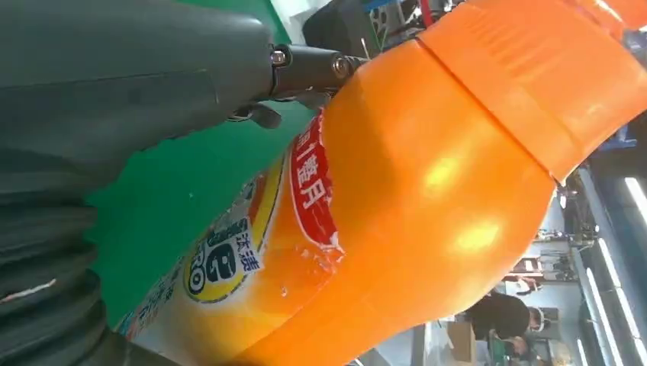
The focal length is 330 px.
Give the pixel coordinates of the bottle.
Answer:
[427, 198]

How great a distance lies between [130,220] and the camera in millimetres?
347

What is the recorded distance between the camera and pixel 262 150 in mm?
548

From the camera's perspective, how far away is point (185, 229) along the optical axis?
1.322 ft

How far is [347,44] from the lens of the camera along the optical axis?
69.2cm

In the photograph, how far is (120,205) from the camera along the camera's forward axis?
34.0 centimetres

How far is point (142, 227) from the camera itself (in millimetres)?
358
